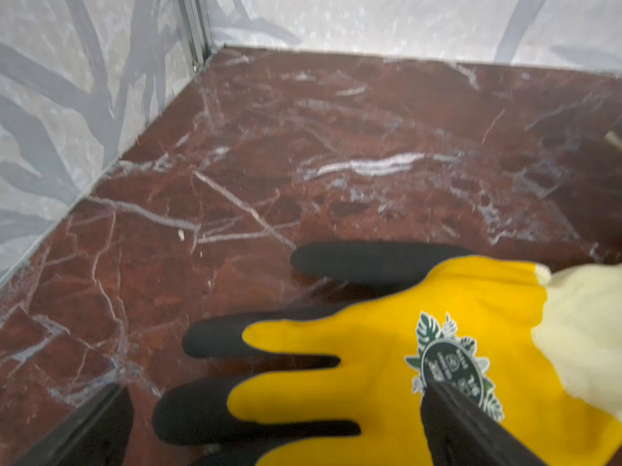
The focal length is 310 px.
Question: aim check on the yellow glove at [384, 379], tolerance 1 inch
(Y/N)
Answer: N

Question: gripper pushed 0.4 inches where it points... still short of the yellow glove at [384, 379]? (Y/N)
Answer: Y

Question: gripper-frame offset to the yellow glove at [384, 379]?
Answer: right 1.8 inches, down 0.9 inches, forward 1.0 inches

